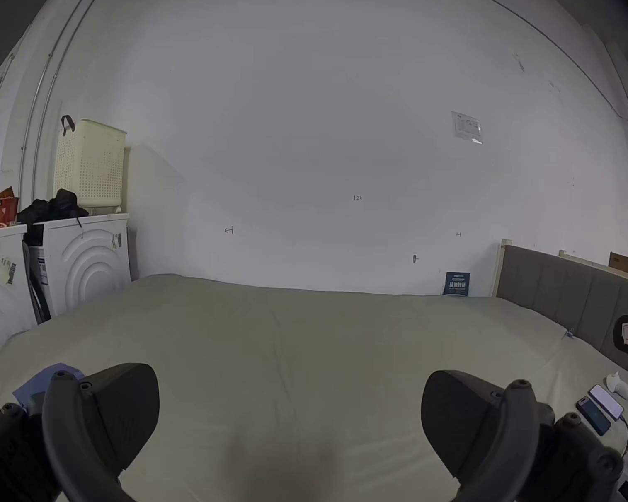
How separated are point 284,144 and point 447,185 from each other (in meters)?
0.89

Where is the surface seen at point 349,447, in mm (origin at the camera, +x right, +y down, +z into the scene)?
(65, 314, 289)

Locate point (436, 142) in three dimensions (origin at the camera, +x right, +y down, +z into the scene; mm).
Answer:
(676, -591, 1095)

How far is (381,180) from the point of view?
112.2 cm

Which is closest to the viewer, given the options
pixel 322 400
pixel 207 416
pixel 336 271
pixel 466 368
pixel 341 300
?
pixel 207 416

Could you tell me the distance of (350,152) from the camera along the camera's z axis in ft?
3.61

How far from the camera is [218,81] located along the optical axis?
1.02 meters

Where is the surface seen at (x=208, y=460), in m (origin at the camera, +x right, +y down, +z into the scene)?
(-0.148, 0.309, 0.229)

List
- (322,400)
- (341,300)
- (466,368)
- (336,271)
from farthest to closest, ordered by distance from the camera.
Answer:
(336,271)
(341,300)
(466,368)
(322,400)

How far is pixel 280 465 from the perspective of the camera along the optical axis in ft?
0.80

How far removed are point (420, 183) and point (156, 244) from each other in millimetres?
1489

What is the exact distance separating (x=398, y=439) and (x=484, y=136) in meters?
1.56

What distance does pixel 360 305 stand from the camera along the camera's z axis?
3.164ft

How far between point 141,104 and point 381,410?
72.18 inches

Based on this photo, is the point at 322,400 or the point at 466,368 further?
the point at 466,368

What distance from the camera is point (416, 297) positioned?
1112 millimetres

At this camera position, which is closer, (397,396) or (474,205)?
(397,396)

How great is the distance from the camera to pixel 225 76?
101.8 cm

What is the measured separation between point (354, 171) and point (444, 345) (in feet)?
2.82

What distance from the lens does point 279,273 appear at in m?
1.18

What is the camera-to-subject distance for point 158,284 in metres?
0.96

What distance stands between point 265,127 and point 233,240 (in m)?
0.60

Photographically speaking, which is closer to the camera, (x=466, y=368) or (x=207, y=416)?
(x=207, y=416)
